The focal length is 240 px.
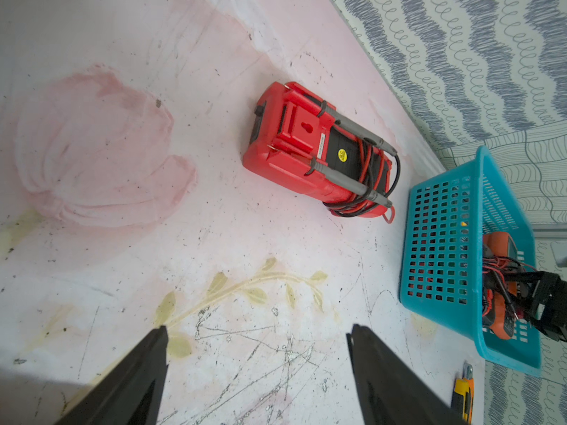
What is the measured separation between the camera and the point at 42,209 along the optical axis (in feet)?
0.441

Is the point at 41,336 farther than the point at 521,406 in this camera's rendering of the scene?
No

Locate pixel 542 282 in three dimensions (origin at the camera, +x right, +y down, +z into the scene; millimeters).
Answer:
(408, 104, 426)

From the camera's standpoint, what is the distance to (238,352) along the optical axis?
0.215 m

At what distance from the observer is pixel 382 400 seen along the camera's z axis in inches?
3.19

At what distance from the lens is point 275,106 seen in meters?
0.213

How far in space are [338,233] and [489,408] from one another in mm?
707

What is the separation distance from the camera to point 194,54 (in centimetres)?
20.5

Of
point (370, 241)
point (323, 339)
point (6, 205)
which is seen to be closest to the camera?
point (6, 205)

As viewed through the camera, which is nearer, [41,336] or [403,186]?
[41,336]

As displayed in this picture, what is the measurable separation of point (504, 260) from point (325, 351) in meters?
0.388

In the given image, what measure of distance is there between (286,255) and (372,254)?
16.4 centimetres

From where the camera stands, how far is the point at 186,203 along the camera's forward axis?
0.193 metres

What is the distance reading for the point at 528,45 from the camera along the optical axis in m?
0.368

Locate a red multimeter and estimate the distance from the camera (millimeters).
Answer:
[315, 151], 228 millimeters

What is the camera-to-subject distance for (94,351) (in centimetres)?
14.8

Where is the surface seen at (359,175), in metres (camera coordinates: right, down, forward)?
(0.079, -0.037, 0.262)

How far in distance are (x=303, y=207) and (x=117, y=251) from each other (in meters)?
0.188
